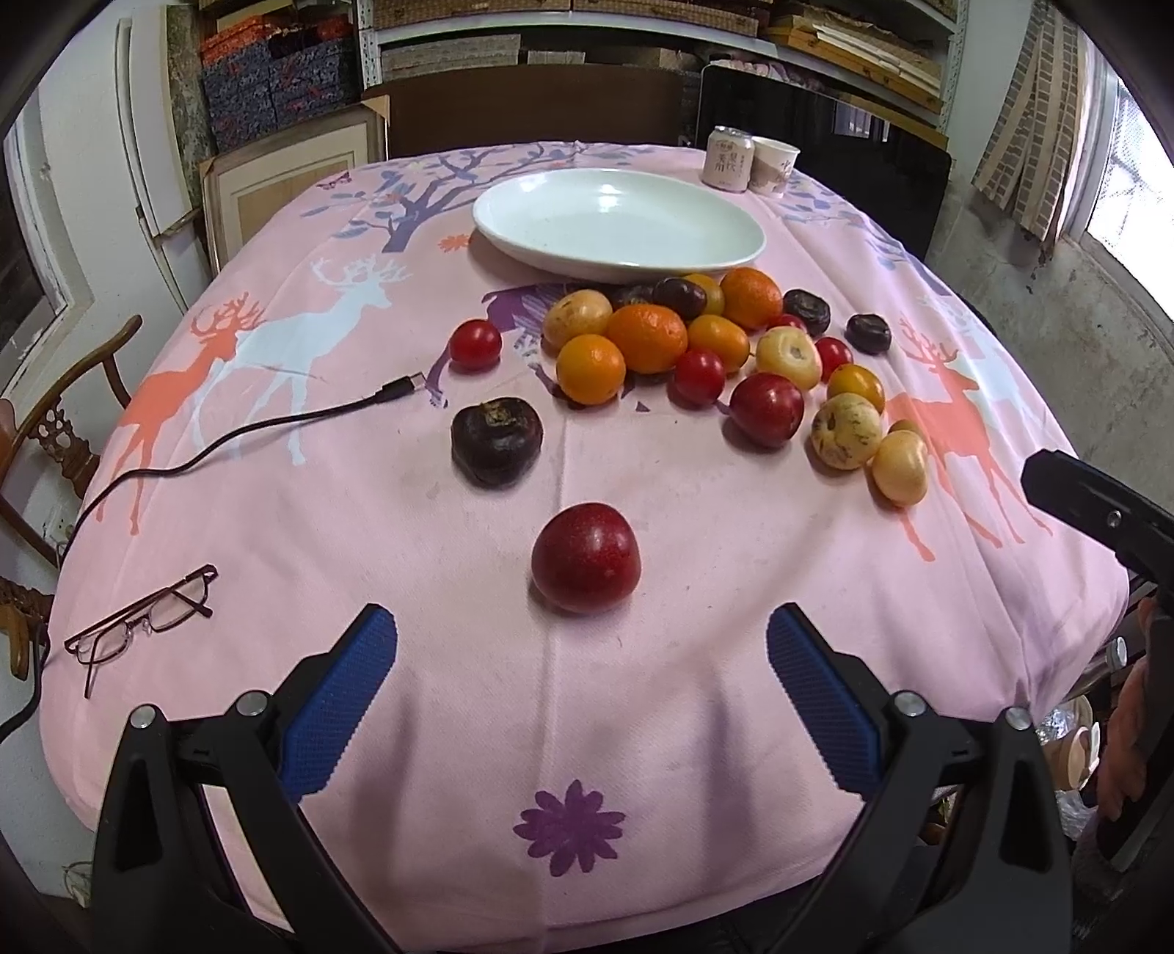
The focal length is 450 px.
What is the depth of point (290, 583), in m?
0.169
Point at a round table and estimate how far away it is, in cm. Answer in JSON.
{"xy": [353, 558], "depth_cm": 17.9}
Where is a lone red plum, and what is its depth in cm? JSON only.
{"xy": [585, 558], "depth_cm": 14.9}
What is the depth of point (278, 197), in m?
0.899
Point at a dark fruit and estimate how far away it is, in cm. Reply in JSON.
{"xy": [497, 442], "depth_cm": 19.8}
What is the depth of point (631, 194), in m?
0.412
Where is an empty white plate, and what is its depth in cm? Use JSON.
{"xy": [621, 221], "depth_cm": 38.2}
